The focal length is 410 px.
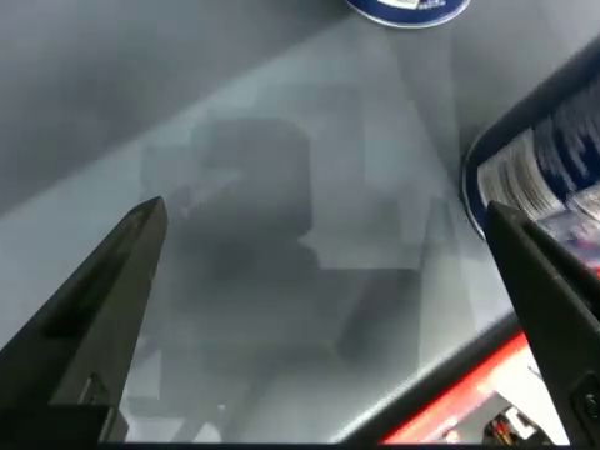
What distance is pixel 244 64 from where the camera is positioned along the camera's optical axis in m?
0.182

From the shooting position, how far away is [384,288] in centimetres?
15.7

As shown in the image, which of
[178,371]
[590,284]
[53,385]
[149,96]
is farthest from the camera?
[149,96]

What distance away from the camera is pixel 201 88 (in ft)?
0.588

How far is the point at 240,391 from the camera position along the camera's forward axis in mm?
146

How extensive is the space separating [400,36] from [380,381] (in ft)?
0.484

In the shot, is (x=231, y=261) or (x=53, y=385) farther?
(x=231, y=261)

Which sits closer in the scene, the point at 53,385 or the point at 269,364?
the point at 53,385

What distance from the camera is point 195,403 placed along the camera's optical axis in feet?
0.475

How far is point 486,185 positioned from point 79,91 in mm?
171

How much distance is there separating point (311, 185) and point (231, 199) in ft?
0.108

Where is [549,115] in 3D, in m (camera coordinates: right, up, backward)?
(0.066, 0.029, -0.109)

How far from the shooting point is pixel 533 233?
0.353 feet

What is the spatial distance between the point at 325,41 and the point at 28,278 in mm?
158

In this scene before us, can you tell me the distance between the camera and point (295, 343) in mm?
151

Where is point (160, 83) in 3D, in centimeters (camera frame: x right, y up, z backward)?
(-6.1, 6.2, -18.0)

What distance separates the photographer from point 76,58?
18.3 centimetres

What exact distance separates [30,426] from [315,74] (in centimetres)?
16.1

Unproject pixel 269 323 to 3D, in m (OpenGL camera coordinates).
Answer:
(-0.011, -0.037, -0.153)

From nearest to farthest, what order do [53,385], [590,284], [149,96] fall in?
1. [53,385]
2. [590,284]
3. [149,96]

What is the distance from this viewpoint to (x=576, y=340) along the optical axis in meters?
0.084

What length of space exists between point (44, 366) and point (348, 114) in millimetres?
143

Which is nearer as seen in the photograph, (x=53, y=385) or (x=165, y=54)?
(x=53, y=385)
